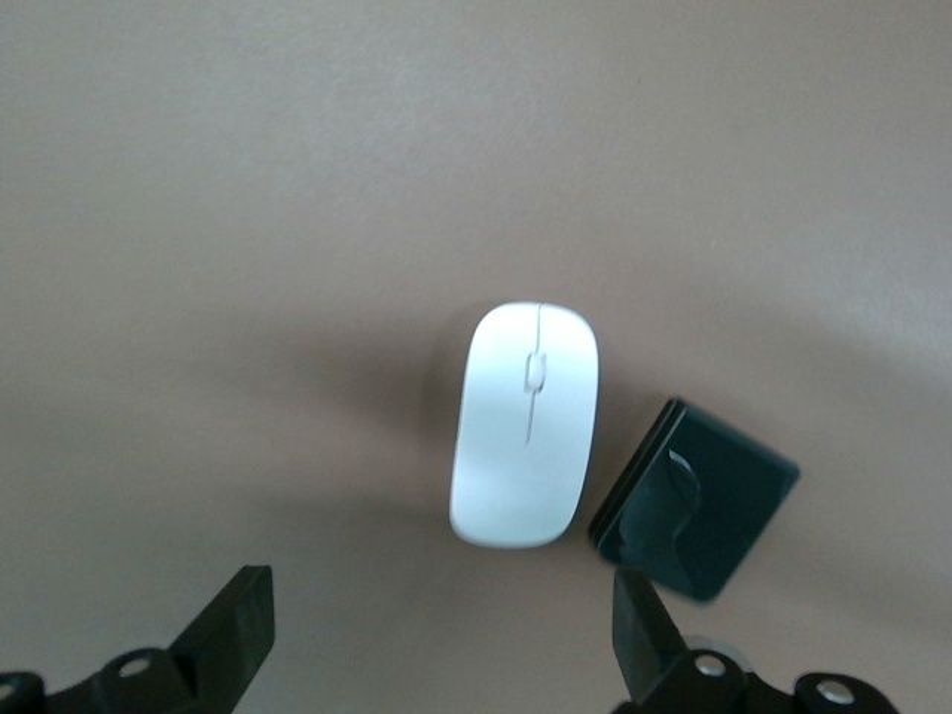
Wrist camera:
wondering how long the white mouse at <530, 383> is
11.6 centimeters
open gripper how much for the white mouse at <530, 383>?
5.9 centimeters
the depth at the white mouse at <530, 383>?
25.2 centimeters
